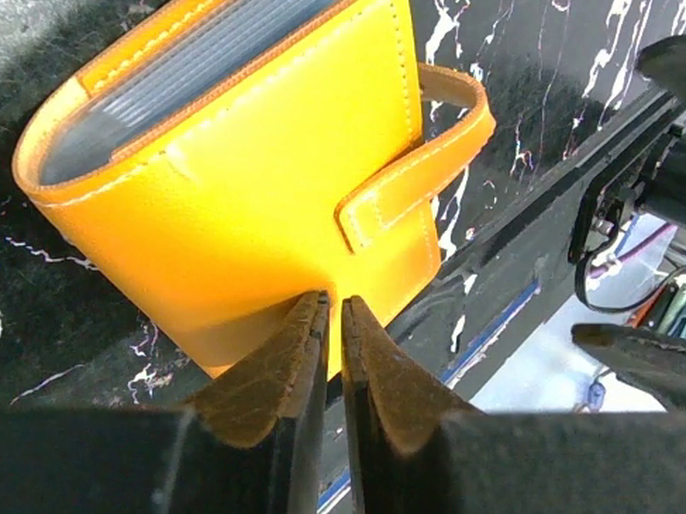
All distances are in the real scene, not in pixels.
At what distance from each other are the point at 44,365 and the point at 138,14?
0.076m

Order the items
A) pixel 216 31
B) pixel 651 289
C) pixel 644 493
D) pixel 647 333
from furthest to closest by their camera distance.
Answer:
pixel 651 289 > pixel 647 333 > pixel 216 31 > pixel 644 493

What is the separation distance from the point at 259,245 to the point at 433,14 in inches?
3.75

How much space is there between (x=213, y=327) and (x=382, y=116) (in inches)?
2.25

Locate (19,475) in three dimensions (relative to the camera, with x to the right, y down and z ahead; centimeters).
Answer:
(-1.7, 1.1, 3.2)

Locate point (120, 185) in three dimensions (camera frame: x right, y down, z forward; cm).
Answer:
(-3.4, -1.1, 9.2)

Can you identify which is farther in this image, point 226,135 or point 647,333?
point 647,333

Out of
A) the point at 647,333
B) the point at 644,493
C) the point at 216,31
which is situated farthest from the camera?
the point at 647,333

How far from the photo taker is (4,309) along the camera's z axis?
117 mm

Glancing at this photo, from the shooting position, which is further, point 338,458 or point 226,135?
point 338,458

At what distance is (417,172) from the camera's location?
13.7cm

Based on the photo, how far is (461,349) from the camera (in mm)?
345

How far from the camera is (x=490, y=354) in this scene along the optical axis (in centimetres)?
37.8

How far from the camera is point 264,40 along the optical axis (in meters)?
0.106

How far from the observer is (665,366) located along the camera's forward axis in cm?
12.4

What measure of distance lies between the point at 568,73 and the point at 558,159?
2.15 inches

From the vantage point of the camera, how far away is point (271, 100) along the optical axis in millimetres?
99

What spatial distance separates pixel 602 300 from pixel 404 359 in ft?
1.638

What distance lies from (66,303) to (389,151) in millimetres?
76

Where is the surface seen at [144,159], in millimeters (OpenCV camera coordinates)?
(-30, -15, 92)

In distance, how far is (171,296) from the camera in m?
0.118

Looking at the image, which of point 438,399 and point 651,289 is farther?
point 651,289

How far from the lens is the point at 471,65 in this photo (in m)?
0.202
